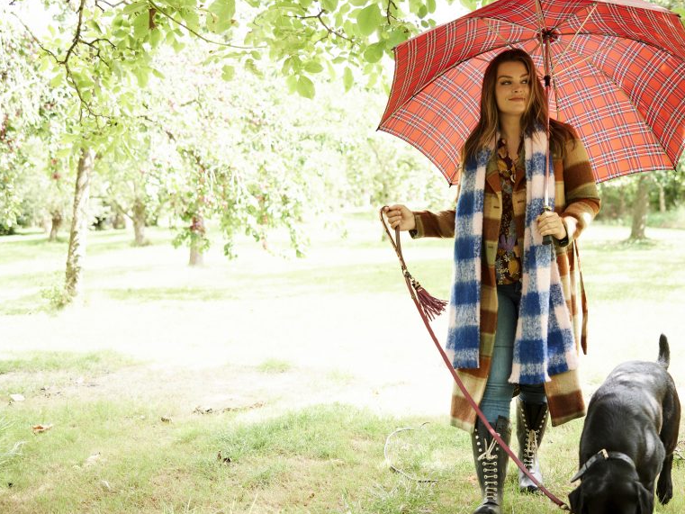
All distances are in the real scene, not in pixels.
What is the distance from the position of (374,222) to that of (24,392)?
30.9 metres

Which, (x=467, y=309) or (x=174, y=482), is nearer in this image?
(x=467, y=309)

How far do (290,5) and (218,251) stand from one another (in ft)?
70.4

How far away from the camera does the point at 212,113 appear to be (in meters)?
11.3

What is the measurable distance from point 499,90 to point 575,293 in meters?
1.07

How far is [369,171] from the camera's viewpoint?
2528 cm

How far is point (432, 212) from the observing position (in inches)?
138

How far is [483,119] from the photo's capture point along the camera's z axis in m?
3.26

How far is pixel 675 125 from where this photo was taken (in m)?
3.21

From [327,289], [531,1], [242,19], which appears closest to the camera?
[531,1]

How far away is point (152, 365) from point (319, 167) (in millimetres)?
7654

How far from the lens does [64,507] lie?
3.80 m

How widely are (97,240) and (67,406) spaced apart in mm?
30509

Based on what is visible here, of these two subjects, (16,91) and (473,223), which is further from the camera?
(16,91)

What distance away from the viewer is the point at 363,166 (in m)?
25.3

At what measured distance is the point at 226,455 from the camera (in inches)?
177

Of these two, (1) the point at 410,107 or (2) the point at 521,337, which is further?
(1) the point at 410,107

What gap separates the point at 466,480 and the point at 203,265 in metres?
17.5

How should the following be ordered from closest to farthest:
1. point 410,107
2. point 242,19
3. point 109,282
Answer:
1. point 410,107
2. point 242,19
3. point 109,282

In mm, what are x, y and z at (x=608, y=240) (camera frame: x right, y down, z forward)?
(9435, -579, 23489)

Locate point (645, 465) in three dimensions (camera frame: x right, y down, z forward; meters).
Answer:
(1.28, 0.88, 2.77)

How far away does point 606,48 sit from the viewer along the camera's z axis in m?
3.40

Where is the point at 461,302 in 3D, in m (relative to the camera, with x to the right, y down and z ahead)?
(0.57, 0.21, 3.23)
